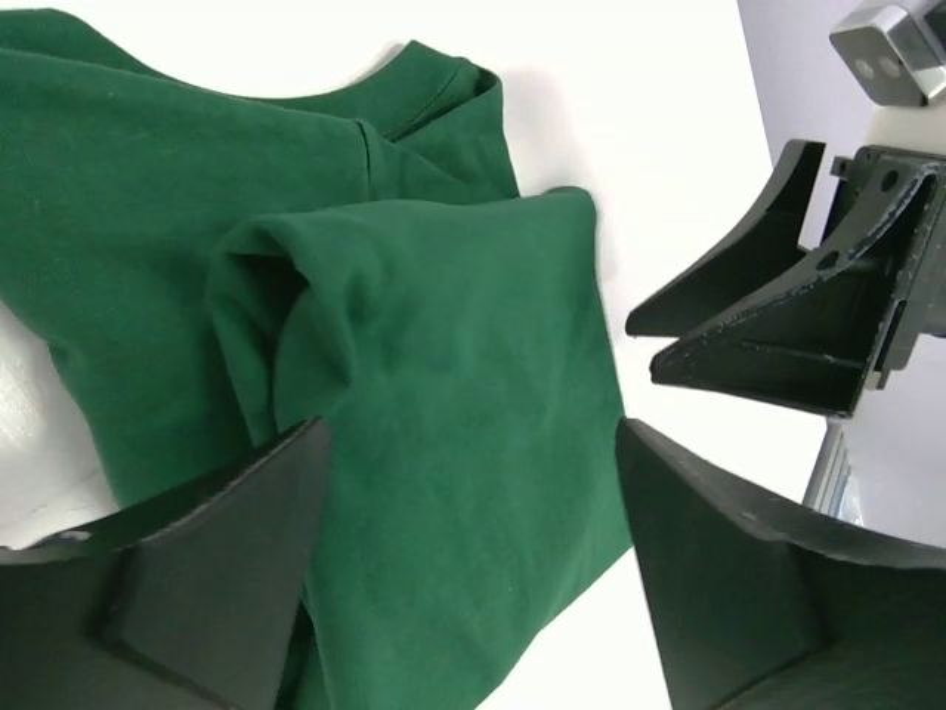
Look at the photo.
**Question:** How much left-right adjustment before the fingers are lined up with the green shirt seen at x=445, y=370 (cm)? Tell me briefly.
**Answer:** Close to 0.5 centimetres left.

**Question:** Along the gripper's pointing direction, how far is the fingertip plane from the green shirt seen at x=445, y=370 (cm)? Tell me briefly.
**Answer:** Around 4.0 centimetres to go.

